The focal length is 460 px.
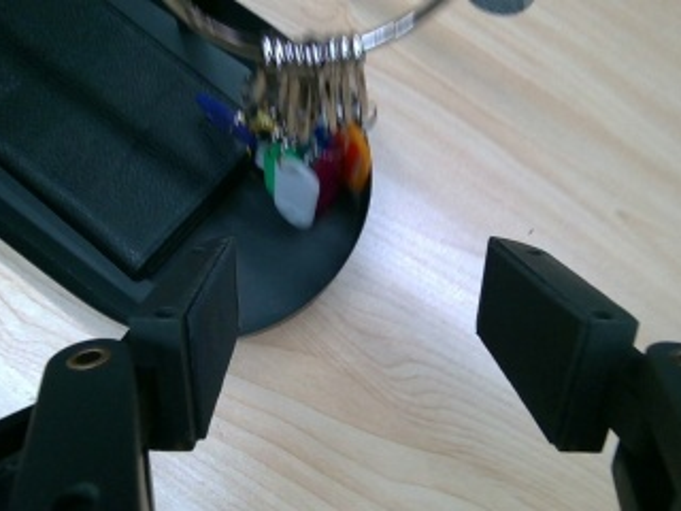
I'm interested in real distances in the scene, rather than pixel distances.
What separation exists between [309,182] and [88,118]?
0.12 m

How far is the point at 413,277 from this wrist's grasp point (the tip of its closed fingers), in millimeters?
131

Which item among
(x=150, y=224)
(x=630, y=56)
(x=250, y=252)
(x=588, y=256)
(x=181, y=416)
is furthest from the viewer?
(x=630, y=56)

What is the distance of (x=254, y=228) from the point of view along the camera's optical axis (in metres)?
0.23

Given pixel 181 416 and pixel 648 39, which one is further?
pixel 648 39

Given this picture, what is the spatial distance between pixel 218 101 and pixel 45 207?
0.320 feet

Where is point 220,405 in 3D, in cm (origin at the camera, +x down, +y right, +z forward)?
(7.0, -5.7, 21.5)

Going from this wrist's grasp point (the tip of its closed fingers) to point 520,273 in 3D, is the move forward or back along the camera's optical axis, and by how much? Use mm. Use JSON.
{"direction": "back", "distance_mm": 22}

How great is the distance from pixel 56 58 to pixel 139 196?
84 mm

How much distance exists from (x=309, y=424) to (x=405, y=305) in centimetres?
7.4

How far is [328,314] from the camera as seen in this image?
0.756 ft

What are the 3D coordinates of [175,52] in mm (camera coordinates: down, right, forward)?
(-111, -90, 248)

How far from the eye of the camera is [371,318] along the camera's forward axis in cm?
23.3

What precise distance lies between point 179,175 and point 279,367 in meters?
0.10

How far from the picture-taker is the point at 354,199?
22.3cm

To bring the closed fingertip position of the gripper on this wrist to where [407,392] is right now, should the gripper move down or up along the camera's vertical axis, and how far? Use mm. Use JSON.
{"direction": "down", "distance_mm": 60}

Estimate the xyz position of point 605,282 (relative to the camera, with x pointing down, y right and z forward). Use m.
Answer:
(0.014, 0.141, 0.252)

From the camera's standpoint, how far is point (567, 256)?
252 mm

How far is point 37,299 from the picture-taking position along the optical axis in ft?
0.71

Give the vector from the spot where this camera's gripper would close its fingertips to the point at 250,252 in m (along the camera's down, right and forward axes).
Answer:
(-0.008, -0.049, 0.116)

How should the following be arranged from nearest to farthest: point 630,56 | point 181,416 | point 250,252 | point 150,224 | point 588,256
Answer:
point 181,416
point 150,224
point 250,252
point 588,256
point 630,56

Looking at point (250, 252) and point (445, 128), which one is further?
point (445, 128)

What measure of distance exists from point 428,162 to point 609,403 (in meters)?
0.19

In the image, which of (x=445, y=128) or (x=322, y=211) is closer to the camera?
(x=322, y=211)

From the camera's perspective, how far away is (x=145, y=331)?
6.9 cm

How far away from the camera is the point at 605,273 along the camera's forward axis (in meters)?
0.25

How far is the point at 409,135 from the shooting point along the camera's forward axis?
25.7 cm
